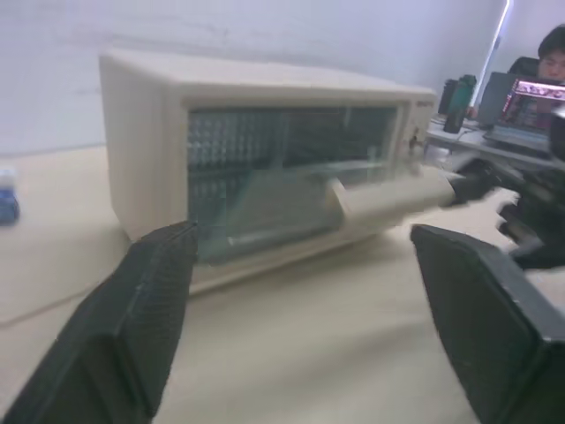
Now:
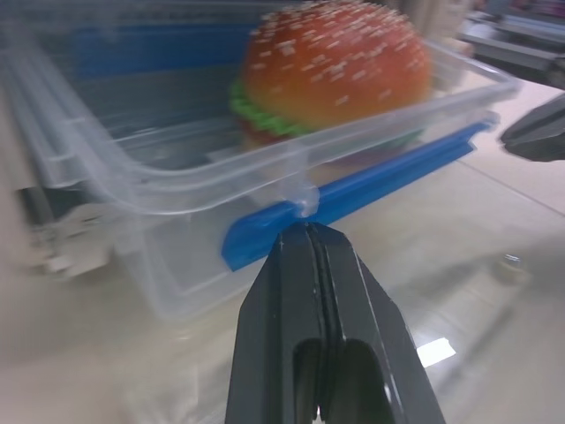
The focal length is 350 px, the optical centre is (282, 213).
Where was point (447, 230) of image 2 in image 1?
[413, 292]
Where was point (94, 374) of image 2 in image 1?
[214, 352]
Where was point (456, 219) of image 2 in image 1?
[421, 286]
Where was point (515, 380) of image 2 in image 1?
[442, 372]
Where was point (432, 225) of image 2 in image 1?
[403, 289]
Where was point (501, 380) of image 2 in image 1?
[435, 372]
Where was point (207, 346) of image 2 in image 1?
[272, 343]
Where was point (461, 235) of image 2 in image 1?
[422, 295]
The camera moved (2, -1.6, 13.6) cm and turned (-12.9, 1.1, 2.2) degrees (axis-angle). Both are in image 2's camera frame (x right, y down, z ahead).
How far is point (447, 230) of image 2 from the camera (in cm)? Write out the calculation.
In image 1: (413, 292)
Lens distortion: small
Without the rotation = (413, 292) rotated by (12.9, -1.1, -2.2) degrees = (404, 207)
Shift in x = 404 - 447 = -43 px
Pixels from centre = 404 - 282 = 122 px
Depth = (focal length · move right - pixels from centre · move ahead) / shift = (350 · 2 - 122 · 13.6) / (-43) = (700 - 1659.2) / (-43) = -959.2 / (-43) = 22.3 cm
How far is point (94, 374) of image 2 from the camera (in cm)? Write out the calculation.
In image 1: (214, 352)
Lens distortion: small
Without the rotation = (214, 352) rotated by (12.9, -1.1, -2.2) degrees = (215, 270)
Shift in x = 215 - 94 = 121 px
Pixels from centre = 215 - 282 = -67 px
Depth = (focal length · move right - pixels from centre · move ahead) / shift = (350 · 2 - (-67) · 13.6) / 121 = (700 - (-911.2)) / 121 = 1611.2 / 121 = 13.3 cm
